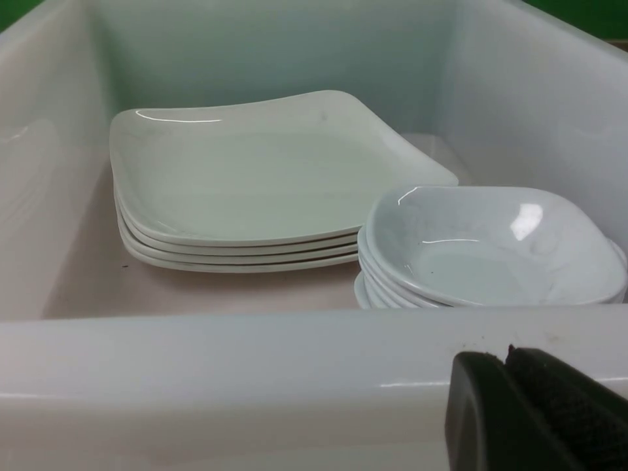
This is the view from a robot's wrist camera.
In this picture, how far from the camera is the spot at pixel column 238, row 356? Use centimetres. Around 13 centimetres
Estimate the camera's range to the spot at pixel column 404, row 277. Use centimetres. Around 28 centimetres
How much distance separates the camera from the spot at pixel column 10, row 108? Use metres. Around 0.35 metres
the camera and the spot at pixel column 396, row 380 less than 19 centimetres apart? Yes
